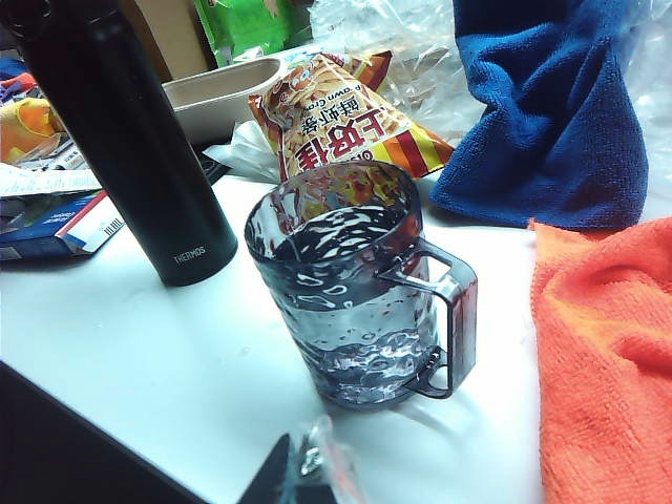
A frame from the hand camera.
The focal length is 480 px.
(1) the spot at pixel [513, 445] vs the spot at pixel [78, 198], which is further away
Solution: spot at pixel [78, 198]
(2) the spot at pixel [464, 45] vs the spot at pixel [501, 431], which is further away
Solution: spot at pixel [464, 45]
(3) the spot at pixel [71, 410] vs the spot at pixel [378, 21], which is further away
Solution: spot at pixel [378, 21]
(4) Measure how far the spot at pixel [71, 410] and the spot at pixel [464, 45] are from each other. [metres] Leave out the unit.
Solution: 0.356
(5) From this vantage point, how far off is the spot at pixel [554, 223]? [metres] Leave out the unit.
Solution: 0.296
